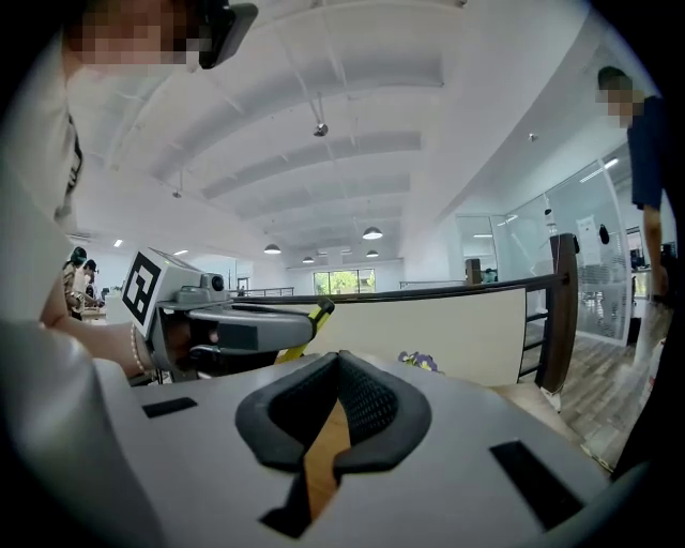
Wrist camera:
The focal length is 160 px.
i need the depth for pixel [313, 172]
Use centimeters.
325
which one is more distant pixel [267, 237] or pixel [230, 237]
pixel [267, 237]
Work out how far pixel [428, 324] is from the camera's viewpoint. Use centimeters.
62
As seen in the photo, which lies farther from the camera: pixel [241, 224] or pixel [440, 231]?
pixel [241, 224]
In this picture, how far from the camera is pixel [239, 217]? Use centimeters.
451
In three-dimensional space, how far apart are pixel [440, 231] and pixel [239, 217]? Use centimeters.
558
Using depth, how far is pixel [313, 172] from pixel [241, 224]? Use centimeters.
300
